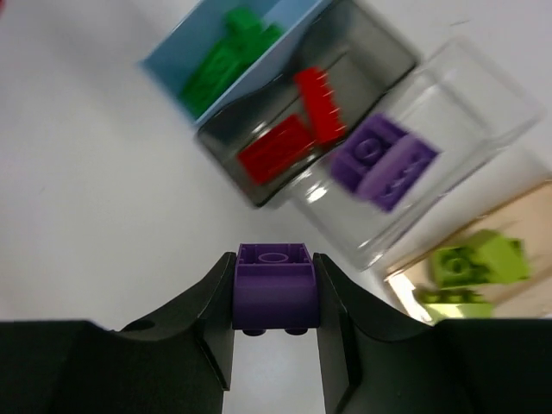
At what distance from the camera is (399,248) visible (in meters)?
0.291

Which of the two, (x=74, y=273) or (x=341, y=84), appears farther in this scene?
(x=74, y=273)

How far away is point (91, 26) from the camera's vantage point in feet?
1.203

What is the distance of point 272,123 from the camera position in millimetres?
317

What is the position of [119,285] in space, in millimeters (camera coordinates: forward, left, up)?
(339, 164, -74)

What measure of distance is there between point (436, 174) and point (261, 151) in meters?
0.151

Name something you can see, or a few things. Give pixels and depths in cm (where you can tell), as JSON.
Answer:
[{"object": "white tabletop", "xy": [86, 216], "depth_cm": 35.2}, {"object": "pale orange bin", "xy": [526, 216], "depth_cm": 27.3}, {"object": "smoky grey bin", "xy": [371, 43], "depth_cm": 27.5}, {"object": "clear colourless bin", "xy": [483, 95]}, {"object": "purple studded brick", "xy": [274, 293], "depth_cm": 11.9}]

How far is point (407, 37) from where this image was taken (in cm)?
30.1

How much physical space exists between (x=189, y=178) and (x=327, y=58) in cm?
17.2

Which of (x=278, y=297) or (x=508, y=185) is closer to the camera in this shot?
(x=278, y=297)

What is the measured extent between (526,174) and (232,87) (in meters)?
0.247

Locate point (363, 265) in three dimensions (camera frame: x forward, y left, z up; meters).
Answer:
(0.296, -0.071, -0.047)

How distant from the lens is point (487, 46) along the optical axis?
28.7 centimetres

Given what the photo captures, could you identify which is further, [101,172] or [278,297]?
[101,172]

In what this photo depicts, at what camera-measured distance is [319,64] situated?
1.015 feet

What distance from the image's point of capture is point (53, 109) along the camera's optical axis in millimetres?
369

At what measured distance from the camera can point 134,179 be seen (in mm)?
344

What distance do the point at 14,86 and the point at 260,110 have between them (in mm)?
299
